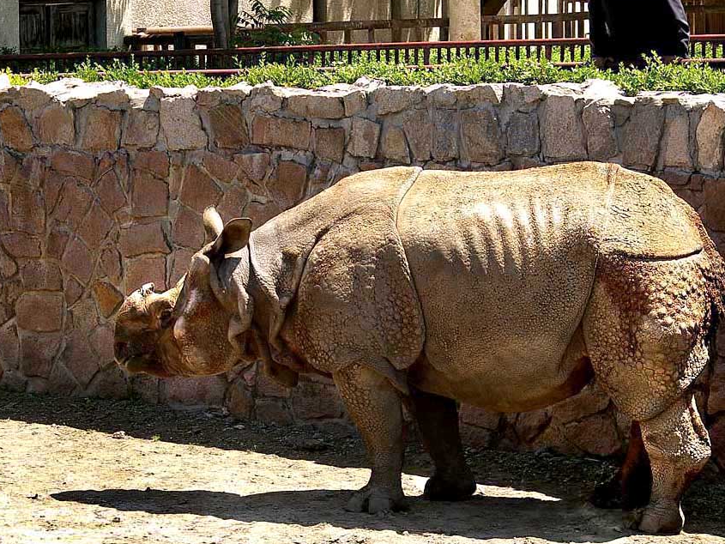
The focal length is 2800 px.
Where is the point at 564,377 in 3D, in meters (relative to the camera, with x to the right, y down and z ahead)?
(0.95, 0.49, 13.18)

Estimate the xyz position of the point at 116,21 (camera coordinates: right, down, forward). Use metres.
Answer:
(-3.21, -3.27, 36.51)

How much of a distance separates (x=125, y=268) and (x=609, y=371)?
261 inches

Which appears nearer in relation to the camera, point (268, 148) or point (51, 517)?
point (51, 517)

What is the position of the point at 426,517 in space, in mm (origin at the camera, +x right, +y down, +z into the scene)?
(319, 1217, 13866)

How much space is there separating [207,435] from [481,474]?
2.52 meters

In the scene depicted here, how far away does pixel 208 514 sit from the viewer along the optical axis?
14046 mm

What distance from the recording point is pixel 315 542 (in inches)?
510

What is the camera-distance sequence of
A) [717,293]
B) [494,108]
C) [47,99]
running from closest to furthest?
1. [717,293]
2. [494,108]
3. [47,99]

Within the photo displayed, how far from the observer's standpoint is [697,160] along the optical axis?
14.6 meters

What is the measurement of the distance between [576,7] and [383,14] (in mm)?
5188

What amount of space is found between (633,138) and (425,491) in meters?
2.21

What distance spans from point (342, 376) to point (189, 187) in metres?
4.83

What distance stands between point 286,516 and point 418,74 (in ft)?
13.5

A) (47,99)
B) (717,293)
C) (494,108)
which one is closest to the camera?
(717,293)

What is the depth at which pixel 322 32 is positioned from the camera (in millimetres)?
34751

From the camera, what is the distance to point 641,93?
15155 millimetres

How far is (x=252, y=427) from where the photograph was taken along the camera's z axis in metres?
18.0

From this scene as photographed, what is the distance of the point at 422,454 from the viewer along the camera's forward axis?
54.9ft

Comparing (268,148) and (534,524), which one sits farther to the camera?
(268,148)

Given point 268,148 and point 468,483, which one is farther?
point 268,148

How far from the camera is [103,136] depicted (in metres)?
18.6

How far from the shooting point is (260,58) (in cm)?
2119
